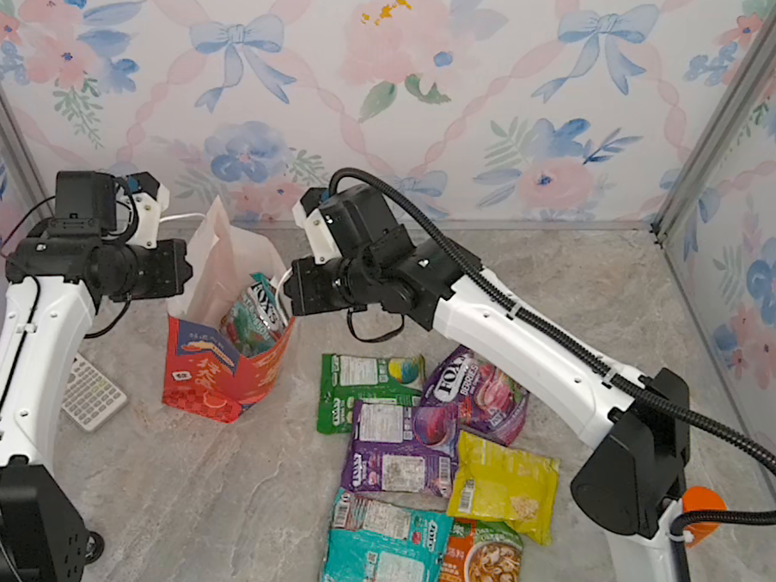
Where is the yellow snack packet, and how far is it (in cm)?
(488, 473), 88.5 cm
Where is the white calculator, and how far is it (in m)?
(92, 397), 0.980 m
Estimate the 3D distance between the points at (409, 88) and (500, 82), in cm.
14.7
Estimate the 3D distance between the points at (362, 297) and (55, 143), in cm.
71.8
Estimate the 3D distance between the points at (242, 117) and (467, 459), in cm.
66.6
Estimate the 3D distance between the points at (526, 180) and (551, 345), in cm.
72.3
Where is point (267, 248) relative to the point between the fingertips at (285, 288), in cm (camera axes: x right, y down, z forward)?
-2.5, -5.4, 1.4
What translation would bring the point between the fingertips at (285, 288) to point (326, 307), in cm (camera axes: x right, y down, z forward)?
5.2, 2.3, -8.9
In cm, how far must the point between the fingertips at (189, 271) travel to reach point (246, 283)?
11.8
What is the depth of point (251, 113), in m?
1.09
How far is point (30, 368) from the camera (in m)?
0.50
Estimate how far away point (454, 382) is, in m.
0.97
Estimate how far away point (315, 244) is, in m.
0.75
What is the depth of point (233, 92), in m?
1.05
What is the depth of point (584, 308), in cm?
111.4
